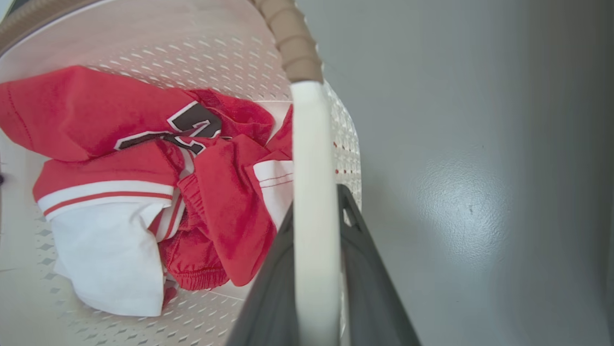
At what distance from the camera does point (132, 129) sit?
0.626 feet

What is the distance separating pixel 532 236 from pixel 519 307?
71mm

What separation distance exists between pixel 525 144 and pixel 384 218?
0.529 ft

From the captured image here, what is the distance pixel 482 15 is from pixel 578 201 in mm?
219

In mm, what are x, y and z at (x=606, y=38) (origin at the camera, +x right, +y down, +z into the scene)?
(296, -133, 241)

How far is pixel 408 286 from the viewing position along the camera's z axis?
11.47 inches

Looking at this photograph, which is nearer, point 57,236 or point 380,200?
point 57,236

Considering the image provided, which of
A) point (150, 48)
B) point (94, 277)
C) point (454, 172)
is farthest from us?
point (454, 172)

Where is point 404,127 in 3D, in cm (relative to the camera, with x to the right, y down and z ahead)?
(11.2, -5.2, 30.5)

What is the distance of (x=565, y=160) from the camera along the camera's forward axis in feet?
0.816

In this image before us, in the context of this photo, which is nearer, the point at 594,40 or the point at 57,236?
the point at 57,236

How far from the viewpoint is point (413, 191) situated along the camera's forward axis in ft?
0.976

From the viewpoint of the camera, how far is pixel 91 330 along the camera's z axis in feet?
0.677

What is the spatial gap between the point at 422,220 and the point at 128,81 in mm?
298

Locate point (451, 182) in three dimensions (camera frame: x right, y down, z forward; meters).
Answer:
(0.157, 0.010, 0.285)

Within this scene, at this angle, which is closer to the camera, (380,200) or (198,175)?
(198,175)

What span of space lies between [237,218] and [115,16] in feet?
0.432

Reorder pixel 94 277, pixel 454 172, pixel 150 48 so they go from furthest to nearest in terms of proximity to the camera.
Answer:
pixel 454 172, pixel 94 277, pixel 150 48

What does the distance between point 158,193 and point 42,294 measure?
0.138m

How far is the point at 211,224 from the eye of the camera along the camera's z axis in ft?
0.589

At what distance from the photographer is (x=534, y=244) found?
25.3cm

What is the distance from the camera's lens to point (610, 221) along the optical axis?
9.00 inches

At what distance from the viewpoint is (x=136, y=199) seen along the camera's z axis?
18.8 cm
